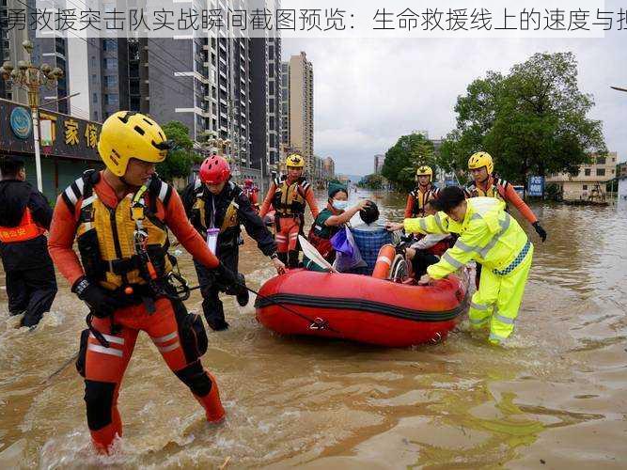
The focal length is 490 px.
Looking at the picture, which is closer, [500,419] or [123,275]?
[123,275]

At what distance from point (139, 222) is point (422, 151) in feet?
201

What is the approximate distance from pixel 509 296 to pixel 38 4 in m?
61.1

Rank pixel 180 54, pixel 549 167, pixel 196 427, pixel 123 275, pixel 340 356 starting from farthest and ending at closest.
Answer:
pixel 180 54, pixel 549 167, pixel 340 356, pixel 196 427, pixel 123 275

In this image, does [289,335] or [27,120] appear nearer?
[289,335]

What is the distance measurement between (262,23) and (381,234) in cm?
8022

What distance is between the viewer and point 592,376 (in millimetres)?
3706

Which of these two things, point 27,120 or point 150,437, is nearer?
point 150,437

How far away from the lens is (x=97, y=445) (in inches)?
101

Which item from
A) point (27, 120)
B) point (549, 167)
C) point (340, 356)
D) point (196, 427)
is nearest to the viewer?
point (196, 427)

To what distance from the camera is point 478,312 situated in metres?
4.60

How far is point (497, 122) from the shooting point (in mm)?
36990

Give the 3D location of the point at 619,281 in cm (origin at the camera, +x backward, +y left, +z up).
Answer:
(-747, -470, -71)

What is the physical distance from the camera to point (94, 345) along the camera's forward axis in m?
2.50

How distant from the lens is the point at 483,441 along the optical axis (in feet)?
9.01

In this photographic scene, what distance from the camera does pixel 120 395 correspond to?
3.46 metres

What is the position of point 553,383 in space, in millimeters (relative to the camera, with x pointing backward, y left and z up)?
(-3557, -1747, -1086)

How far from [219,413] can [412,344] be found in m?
1.95

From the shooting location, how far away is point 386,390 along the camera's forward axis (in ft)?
11.4

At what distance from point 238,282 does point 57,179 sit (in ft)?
92.3

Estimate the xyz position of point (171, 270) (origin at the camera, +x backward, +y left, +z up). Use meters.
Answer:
(-2.73, 0.78, -0.19)

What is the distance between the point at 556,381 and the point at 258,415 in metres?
2.20

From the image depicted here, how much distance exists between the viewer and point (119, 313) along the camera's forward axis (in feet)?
8.25
